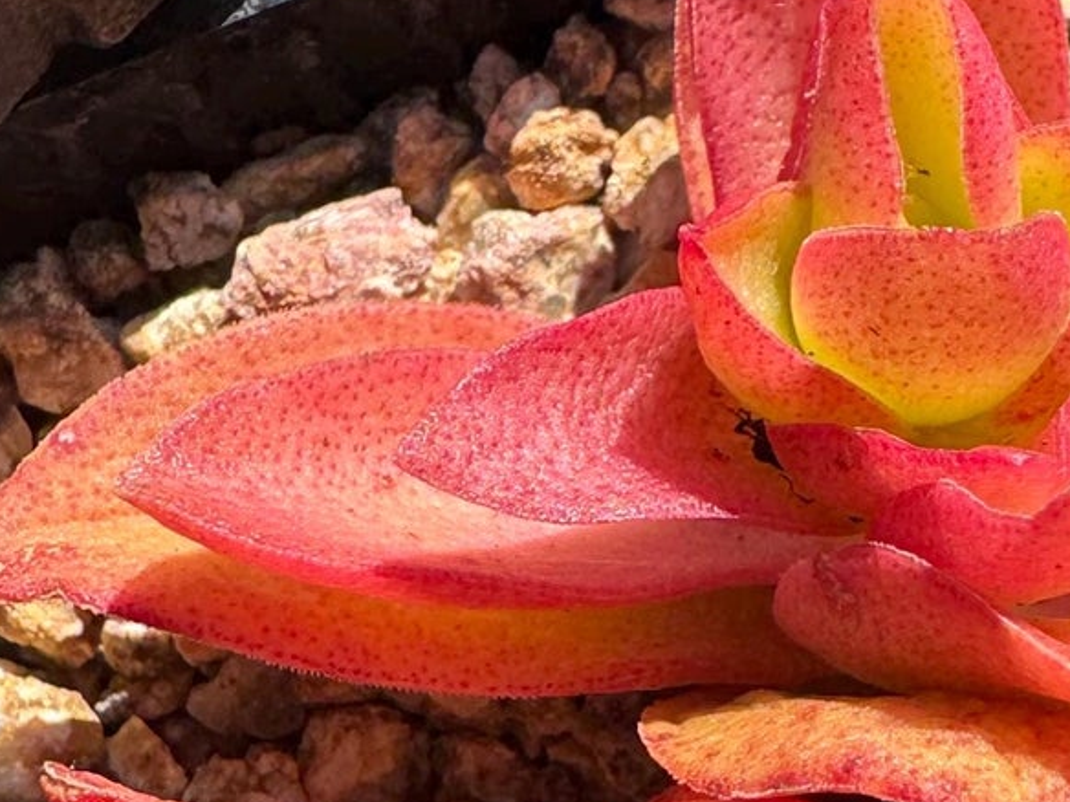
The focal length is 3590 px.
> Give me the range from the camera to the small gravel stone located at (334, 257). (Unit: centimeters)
16.2 cm
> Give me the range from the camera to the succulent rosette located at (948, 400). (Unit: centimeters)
13.4 cm
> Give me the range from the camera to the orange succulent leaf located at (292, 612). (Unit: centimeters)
14.3 cm
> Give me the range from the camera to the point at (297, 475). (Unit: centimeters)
13.8 cm
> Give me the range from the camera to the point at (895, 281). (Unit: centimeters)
12.9 cm
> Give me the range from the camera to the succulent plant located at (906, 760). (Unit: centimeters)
12.9 cm
